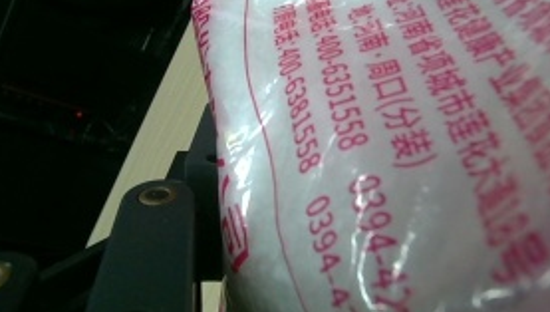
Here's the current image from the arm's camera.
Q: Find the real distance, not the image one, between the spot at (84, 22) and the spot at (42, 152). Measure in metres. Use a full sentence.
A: Between the spot at (84, 22) and the spot at (42, 152), the distance is 0.49m.
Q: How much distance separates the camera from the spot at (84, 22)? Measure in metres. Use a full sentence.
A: The estimated depth of the spot at (84, 22) from the camera is 1.55m.
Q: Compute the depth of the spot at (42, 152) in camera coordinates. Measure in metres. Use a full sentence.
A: The spot at (42, 152) appears at a camera distance of 1.42m.
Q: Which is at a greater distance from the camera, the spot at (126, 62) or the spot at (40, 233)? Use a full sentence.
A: Looking at the spot at (126, 62) and the spot at (40, 233), the one further back is the spot at (126, 62).
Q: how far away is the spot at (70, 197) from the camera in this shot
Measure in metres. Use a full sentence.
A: Along the camera's viewing axis, the spot at (70, 197) is 1.44m out.
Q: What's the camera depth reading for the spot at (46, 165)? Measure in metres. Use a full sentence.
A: The scene depth at the spot at (46, 165) is 1.42m.
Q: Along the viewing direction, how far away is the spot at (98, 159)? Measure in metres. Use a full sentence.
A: Relative to the camera, the spot at (98, 159) sits at a depth of 1.46m.
